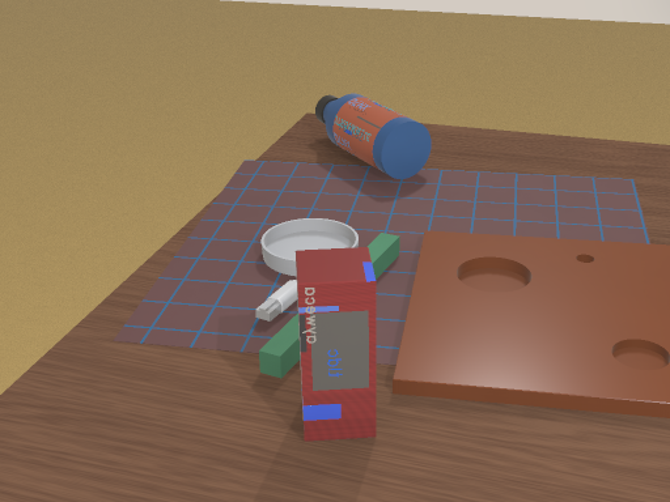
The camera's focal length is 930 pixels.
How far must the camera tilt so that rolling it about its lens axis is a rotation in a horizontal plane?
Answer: 63°
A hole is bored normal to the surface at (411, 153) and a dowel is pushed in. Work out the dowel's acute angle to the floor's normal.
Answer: 90°
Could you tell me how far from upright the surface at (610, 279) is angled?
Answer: 90°
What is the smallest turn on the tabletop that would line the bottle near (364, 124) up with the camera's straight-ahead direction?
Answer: 30°
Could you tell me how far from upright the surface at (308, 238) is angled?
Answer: 90°
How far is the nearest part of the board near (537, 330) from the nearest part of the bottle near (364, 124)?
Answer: 12.4 centimeters
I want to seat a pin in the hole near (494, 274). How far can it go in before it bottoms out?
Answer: 1.0 centimeters
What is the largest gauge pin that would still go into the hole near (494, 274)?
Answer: 5.4 centimeters
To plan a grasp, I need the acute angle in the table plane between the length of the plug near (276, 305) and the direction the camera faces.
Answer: 30°
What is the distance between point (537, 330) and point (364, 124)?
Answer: 32.8 centimeters
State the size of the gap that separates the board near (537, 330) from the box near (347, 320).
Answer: 1.5 centimeters
